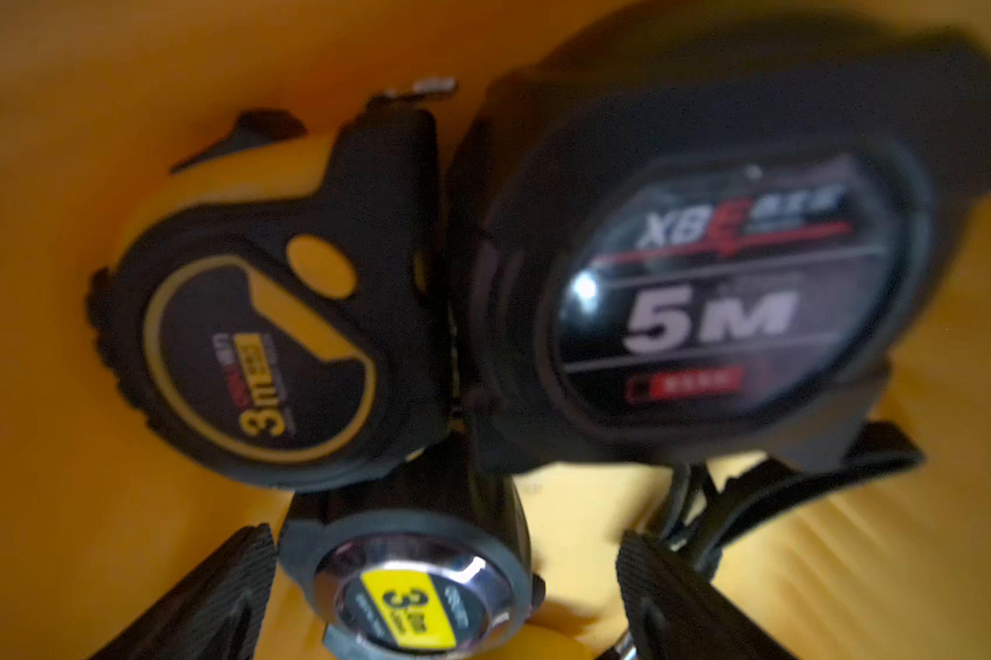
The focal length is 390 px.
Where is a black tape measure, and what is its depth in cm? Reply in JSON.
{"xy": [269, 314], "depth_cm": 6.1}
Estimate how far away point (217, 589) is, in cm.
7.6
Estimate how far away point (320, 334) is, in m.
0.06
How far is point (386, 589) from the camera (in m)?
0.09
